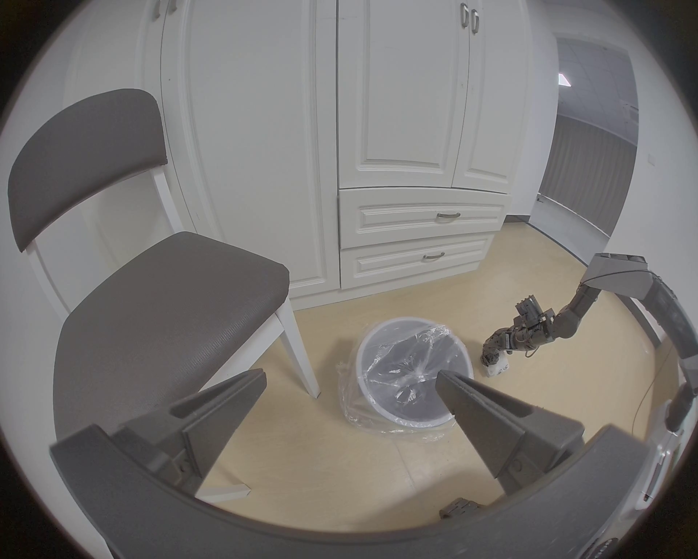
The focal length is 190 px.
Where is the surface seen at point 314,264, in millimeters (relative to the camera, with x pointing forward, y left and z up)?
(606, 113, 50)

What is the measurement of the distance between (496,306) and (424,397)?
644mm

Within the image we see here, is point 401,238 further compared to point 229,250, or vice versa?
point 401,238

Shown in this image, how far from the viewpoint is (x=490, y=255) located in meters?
1.078

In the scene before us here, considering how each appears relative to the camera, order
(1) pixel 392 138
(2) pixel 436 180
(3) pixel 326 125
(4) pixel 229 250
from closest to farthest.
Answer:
(4) pixel 229 250, (3) pixel 326 125, (1) pixel 392 138, (2) pixel 436 180

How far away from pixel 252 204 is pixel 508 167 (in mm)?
953

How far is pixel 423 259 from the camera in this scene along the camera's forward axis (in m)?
0.743

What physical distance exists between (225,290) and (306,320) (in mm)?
533

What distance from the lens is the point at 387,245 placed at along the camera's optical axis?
0.640 meters

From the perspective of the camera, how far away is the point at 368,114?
14.41 inches

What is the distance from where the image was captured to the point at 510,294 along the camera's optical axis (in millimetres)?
795

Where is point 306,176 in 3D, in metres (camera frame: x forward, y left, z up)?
(0.428, 0.105, 0.259)

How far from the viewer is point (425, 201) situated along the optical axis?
1.812ft

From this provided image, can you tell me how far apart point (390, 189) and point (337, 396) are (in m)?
0.611

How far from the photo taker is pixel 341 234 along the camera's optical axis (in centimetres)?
55.3

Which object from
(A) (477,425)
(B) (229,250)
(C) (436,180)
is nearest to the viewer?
(A) (477,425)

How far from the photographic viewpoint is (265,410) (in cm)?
44.1

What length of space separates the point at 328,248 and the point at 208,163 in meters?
0.402

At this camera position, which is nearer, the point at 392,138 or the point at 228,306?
the point at 228,306

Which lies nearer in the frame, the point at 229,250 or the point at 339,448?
the point at 229,250

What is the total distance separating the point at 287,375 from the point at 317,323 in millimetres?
222

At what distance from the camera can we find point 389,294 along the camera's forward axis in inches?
31.87

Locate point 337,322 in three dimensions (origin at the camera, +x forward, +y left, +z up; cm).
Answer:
(69.3, 4.1, -16.0)
